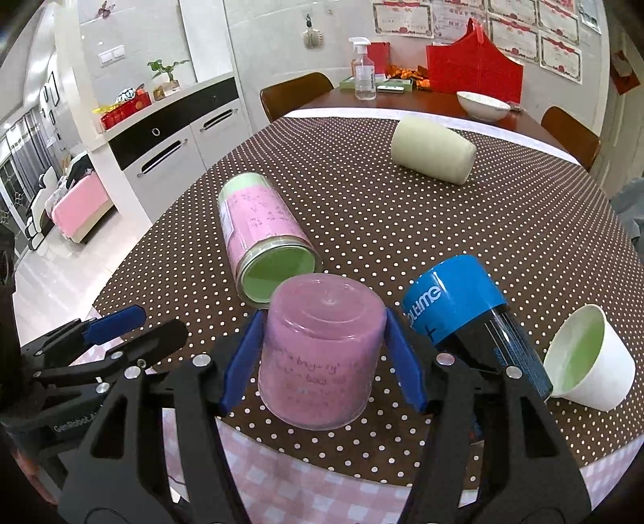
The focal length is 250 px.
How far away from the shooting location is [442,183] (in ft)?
1.009

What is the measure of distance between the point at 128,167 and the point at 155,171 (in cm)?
15.3

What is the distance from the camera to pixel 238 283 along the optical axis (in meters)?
0.173

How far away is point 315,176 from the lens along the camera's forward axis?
352 millimetres

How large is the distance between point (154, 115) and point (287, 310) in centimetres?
120.6

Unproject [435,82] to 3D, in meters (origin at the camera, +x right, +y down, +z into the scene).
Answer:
(0.457, -0.684, 0.776)

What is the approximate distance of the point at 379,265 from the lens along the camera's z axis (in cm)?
22.8

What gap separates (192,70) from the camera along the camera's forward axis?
3.852 ft

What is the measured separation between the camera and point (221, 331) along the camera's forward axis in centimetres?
19.7

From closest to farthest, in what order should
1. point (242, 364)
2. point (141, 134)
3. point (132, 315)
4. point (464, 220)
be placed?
point (242, 364) < point (132, 315) < point (464, 220) < point (141, 134)

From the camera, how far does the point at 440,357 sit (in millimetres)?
75

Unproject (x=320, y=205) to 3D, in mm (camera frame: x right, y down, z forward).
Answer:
(-4, -54, 303)

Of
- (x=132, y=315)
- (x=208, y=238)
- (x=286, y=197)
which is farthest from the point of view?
(x=286, y=197)

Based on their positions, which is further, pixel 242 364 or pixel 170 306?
pixel 170 306

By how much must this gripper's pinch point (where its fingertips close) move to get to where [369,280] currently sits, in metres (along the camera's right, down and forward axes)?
(0.039, -0.009, 0.090)

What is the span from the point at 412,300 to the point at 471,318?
1.71 inches

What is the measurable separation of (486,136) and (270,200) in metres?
0.507

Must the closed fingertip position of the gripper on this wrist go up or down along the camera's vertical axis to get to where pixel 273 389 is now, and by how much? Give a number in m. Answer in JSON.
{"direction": "down", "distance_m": 0.031}

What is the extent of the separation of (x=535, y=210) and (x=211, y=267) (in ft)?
1.398

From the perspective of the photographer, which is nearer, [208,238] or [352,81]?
[208,238]

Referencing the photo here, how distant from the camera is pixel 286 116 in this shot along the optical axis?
24.02 inches

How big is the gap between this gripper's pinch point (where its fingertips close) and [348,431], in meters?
0.086

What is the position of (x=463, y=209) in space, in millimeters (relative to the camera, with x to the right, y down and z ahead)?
(171, -49, 269)

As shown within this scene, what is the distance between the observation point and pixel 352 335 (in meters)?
0.096

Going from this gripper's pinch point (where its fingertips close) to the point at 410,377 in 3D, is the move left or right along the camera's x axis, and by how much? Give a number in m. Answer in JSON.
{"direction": "right", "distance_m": 0.029}

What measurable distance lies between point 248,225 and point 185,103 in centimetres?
121.7

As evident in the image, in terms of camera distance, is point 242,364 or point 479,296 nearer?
point 242,364
